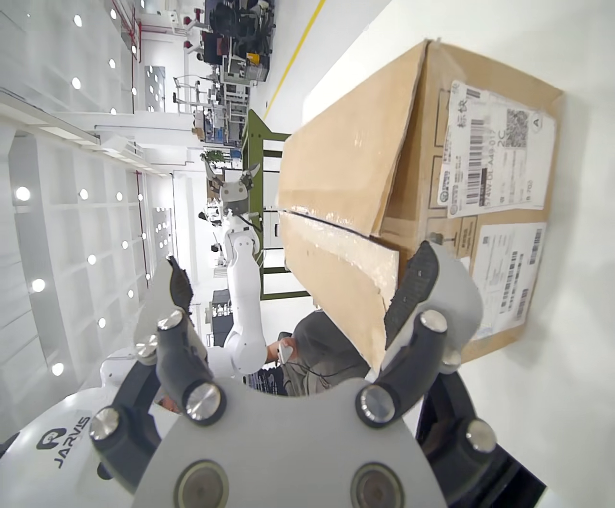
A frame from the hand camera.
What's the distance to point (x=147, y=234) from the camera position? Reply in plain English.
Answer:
The camera is separated from point (x=147, y=234) by 6454 mm.
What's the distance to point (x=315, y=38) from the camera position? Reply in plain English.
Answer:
The camera is separated from point (x=315, y=38) by 2070 mm.
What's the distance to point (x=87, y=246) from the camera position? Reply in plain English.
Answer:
The camera is separated from point (x=87, y=246) by 4562 mm.
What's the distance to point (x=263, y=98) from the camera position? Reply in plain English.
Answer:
The camera is separated from point (x=263, y=98) by 3943 mm.
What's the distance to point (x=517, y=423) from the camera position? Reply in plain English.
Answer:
The camera is separated from point (x=517, y=423) by 217 mm.
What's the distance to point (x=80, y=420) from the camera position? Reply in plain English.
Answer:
The camera is separated from point (x=80, y=420) by 281 mm.
